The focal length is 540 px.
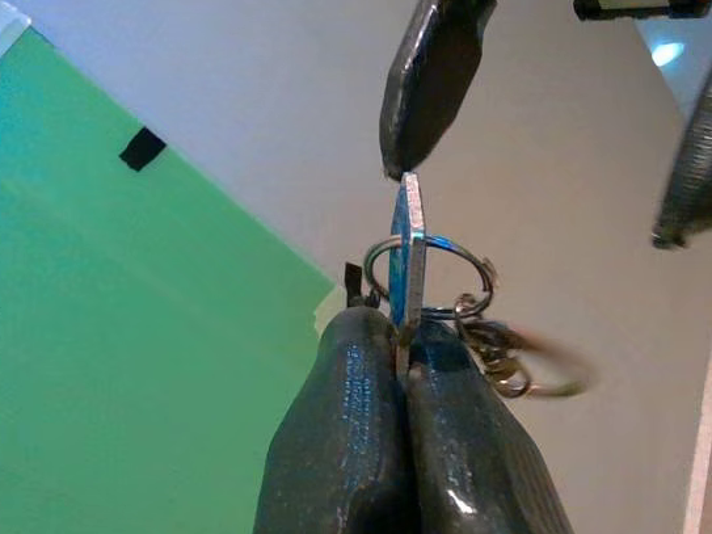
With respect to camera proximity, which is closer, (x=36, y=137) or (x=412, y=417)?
(x=412, y=417)

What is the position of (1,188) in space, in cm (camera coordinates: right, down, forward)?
(-19.8, -4.4, 29.2)

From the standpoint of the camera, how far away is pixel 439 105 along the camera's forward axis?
0.511 feet

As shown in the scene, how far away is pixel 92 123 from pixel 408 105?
256 mm

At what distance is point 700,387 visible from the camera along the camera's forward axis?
2.762 ft

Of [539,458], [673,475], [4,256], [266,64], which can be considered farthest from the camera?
[673,475]

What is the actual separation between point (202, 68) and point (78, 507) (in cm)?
29.8

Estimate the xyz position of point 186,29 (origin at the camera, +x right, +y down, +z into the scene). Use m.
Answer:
(-0.121, -0.170, 0.380)

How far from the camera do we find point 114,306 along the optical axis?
323 millimetres

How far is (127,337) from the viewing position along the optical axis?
1.067 feet

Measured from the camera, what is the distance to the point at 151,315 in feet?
1.098

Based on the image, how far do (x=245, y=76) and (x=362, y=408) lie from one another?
1.273 ft

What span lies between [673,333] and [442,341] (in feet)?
2.869

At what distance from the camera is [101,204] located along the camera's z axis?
1.061ft

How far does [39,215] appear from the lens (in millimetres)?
303

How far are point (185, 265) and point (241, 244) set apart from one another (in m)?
0.044

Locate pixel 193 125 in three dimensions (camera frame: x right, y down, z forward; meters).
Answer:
(-0.114, -0.099, 0.373)

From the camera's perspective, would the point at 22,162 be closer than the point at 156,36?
Yes

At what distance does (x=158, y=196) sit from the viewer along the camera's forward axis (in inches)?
13.59

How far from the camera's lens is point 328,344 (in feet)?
0.257

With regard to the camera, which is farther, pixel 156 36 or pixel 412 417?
pixel 156 36

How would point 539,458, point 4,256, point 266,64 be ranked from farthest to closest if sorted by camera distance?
point 266,64 → point 4,256 → point 539,458

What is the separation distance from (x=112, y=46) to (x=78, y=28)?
21 millimetres
